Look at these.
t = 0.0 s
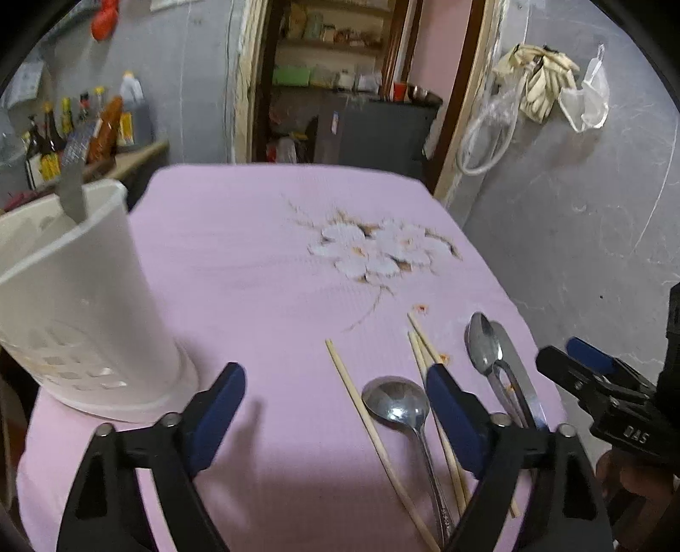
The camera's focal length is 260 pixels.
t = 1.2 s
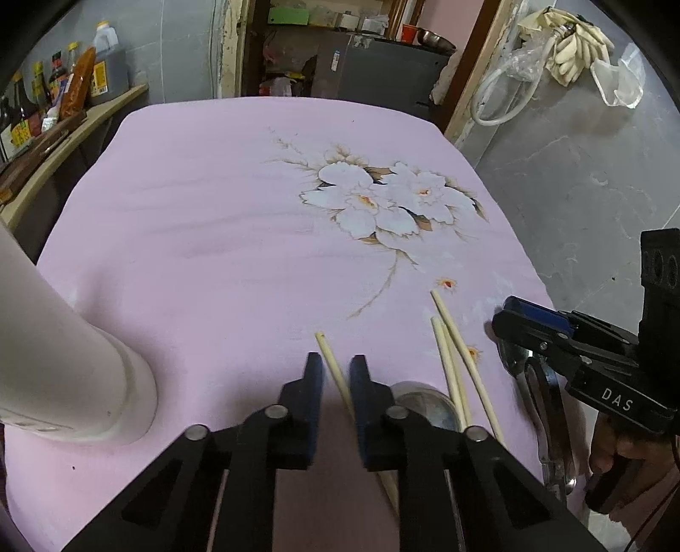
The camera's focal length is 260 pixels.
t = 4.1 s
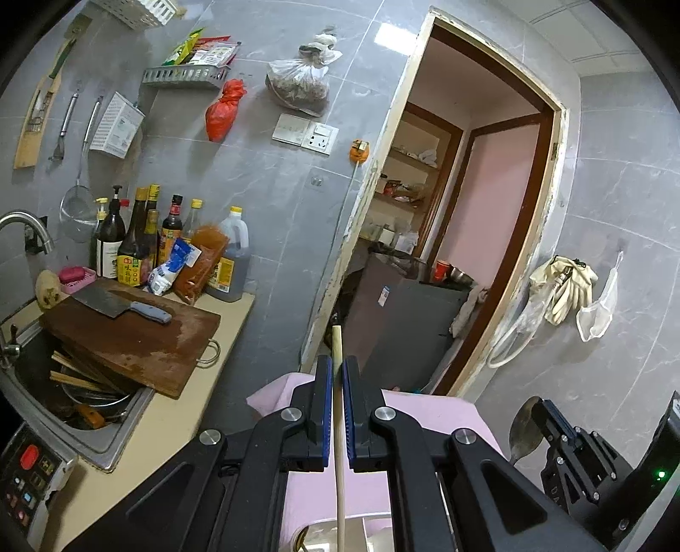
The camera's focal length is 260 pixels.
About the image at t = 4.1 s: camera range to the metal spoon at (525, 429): 0.17 meters
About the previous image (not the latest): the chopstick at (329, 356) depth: 0.13 meters
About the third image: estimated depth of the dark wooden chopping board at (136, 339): 0.37 meters
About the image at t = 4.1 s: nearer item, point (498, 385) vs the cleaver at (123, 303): The cleaver at (123, 303)
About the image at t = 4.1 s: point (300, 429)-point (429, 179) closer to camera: Point (300, 429)
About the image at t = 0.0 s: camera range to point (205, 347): 0.17 meters
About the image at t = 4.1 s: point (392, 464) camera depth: 0.06 meters
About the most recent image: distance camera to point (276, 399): 0.47 meters
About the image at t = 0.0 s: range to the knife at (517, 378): 0.18 meters
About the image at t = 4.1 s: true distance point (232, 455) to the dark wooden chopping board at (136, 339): 0.45 meters
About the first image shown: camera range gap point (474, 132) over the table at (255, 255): 0.41 meters
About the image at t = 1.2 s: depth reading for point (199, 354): 0.12 meters
